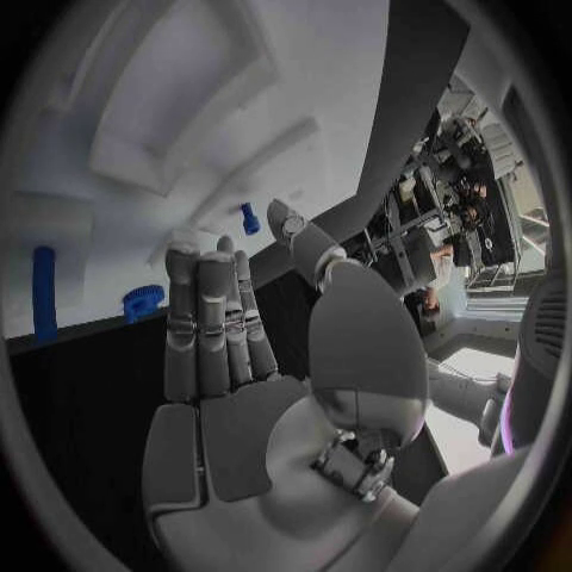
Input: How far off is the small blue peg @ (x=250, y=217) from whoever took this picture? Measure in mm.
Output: 121 mm
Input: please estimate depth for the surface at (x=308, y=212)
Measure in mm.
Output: 207 mm
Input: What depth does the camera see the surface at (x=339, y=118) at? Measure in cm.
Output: 8.2 cm
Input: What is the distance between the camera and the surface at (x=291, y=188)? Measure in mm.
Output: 136 mm
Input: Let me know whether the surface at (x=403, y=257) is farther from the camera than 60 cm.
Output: yes
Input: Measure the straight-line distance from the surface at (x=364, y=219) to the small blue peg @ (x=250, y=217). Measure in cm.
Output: 39.5 cm
